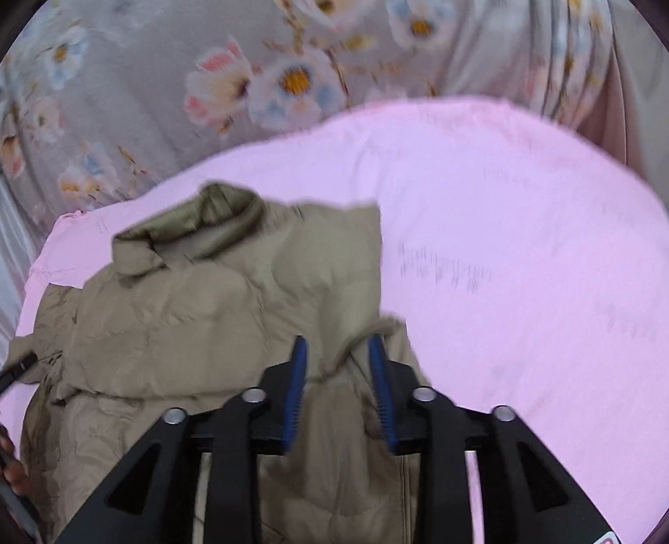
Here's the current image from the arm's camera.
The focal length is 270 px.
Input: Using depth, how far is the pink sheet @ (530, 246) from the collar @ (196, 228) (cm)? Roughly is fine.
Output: 42
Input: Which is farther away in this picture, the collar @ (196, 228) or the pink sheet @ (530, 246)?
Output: collar
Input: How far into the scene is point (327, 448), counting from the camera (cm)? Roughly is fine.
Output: 12
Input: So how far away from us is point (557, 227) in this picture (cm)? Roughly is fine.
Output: 24
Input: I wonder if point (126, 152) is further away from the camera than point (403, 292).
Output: yes
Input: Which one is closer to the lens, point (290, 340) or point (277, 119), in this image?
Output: point (290, 340)
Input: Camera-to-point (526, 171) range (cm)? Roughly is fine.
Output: 34
